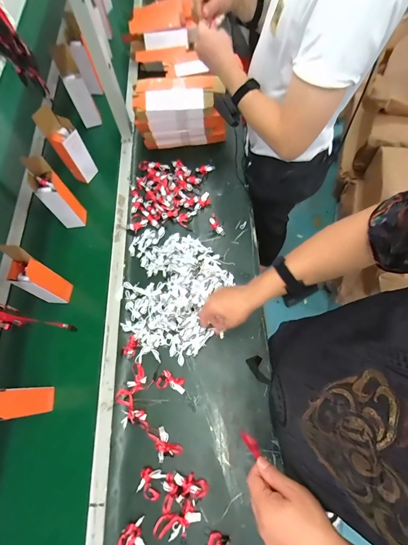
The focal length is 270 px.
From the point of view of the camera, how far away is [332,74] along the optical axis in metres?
0.439

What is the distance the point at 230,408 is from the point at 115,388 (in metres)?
0.296

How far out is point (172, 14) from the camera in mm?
1092

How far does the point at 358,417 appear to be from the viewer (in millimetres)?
280

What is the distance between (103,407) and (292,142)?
778mm

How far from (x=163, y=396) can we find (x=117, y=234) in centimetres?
50.1

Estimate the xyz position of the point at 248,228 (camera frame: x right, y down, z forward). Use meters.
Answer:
(0.141, -0.139, 0.866)

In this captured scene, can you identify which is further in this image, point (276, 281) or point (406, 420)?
point (276, 281)

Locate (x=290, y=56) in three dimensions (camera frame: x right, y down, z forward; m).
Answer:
(0.166, -0.414, 0.523)

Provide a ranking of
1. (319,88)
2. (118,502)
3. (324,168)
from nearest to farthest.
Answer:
(319,88) < (118,502) < (324,168)

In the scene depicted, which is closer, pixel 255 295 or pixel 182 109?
pixel 255 295

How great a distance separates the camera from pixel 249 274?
2.636 ft

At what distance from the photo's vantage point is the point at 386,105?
3.513 feet

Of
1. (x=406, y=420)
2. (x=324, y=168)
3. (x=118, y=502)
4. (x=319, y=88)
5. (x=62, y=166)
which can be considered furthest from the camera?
(x=62, y=166)

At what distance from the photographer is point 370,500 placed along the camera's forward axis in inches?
10.36

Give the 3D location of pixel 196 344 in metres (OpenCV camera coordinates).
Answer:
(-0.019, 0.188, 0.707)

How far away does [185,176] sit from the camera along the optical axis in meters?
0.929

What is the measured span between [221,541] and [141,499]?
0.633 ft

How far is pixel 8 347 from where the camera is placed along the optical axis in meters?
0.735

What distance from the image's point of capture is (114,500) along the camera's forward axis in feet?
2.011

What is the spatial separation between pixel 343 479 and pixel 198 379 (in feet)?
1.466

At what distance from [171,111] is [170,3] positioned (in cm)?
62.7
